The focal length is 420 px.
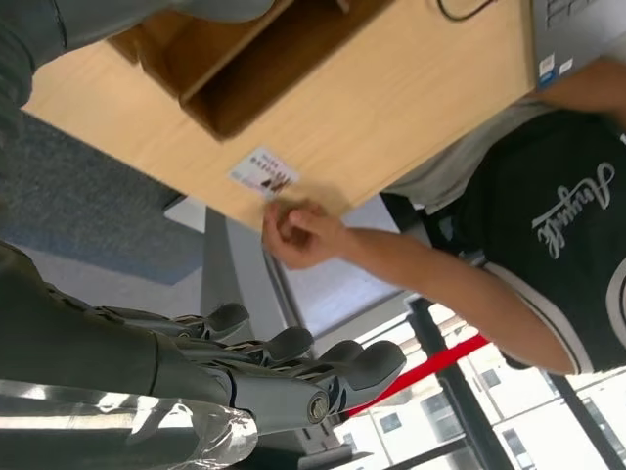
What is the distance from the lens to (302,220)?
54.7 centimetres

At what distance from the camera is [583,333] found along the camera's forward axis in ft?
2.316

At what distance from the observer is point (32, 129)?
113.8 centimetres

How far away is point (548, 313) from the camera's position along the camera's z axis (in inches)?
28.55

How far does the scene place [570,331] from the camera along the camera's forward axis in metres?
0.712

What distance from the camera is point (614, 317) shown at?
2.256ft

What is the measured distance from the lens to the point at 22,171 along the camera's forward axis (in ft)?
4.088

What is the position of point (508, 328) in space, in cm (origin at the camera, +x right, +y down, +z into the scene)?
(33.0, 15.9, 72.6)

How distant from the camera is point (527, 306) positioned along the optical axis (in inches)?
29.10

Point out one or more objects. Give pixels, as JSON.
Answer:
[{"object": "ID card", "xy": [264, 171]}]
